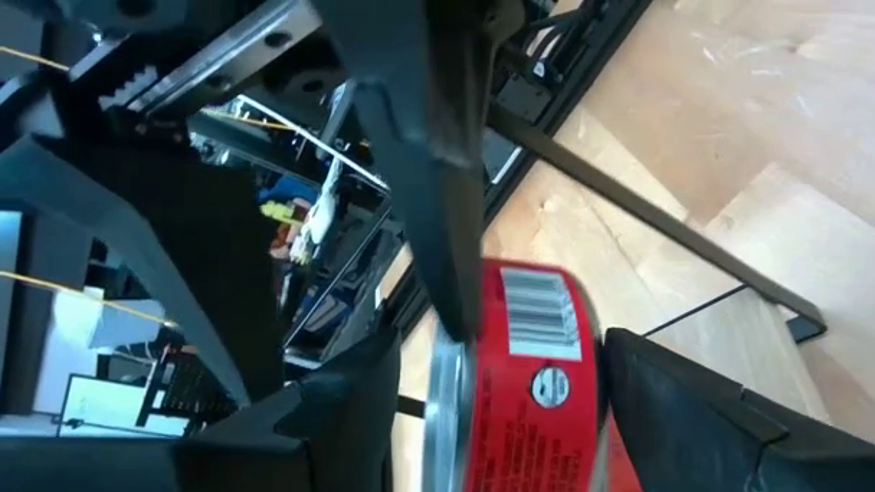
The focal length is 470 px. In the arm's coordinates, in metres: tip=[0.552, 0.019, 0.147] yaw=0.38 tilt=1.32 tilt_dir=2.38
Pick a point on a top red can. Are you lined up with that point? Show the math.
Top red can: at (526, 403)
Going straight down, the gripper lands at: (848, 462)
Offset right in the image ≈ 0.008 m, after correcting for the viewing angle (in raw pixels, the point is left of the landing spot)
Offset up in the image ≈ -0.018 m, after correcting for the viewing angle (in raw pixels, the point is above the landing spot)
Image right, in the arm's axes = (cos(yaw), sin(yaw)) = (cos(0.38), sin(0.38)) = (0.929, 0.371)
Image up, in the arm's axes = (-sin(yaw), cos(yaw)) = (-0.371, 0.929)
Move = offset right × image right + offset up × image up = 0.008 × (0.929, 0.371) + (-0.018) × (-0.371, 0.929) = (0.014, -0.014) m
New position = tip + move = (0.552, 0.019) + (0.014, -0.014) = (0.566, 0.005) m
Length of the move = √(0.014² + (-0.014)²) = 0.01980 m
Lined up (within 0.02 m)? 0.01980 < 0.02, so yes
